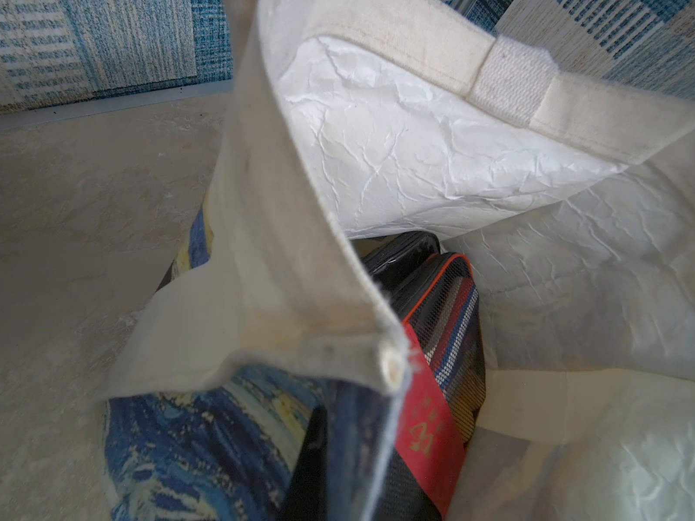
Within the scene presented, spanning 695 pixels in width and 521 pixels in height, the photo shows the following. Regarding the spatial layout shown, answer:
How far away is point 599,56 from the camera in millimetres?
529

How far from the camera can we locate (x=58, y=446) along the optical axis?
0.686ft

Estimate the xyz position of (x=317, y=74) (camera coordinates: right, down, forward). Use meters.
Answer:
(-0.013, -0.076, 0.124)

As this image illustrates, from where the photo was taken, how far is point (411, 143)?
6.35 inches

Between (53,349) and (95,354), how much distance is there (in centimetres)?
3.1

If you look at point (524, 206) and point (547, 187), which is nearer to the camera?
point (547, 187)

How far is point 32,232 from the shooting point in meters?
0.249

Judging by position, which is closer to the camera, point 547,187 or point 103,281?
point 547,187

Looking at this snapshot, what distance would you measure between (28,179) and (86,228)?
0.072 m

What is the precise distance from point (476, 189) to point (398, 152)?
0.053 meters

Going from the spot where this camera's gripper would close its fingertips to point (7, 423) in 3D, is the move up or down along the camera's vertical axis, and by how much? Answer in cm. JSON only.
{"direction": "down", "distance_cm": 6.6}

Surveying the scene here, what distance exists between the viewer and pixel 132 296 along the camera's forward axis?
26.2 centimetres

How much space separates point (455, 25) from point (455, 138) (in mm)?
48

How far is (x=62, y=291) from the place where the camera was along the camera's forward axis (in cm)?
24.3

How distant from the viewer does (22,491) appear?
0.195 m

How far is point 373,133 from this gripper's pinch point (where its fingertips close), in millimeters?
129

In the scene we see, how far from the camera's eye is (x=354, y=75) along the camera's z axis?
0.426 feet

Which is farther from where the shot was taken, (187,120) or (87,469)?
(187,120)

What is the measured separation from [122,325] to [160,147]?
19.2 cm

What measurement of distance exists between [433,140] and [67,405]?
32.1cm

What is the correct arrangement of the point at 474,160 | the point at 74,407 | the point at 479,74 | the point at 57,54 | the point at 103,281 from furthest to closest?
the point at 57,54, the point at 103,281, the point at 74,407, the point at 474,160, the point at 479,74

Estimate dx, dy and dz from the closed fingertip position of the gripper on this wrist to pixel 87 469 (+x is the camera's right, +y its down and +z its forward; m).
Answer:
(-0.190, 0.100, 0.115)

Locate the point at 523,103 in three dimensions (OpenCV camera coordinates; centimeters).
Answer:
(8.6, -7.2, 14.6)

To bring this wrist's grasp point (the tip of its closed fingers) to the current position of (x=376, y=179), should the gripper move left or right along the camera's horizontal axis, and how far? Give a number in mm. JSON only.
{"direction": "right", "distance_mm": 22}

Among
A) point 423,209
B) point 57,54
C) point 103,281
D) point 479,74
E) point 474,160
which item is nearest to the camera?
point 479,74

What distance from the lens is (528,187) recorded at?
17.8 centimetres

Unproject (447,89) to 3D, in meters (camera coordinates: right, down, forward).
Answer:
(0.048, -0.077, 0.141)
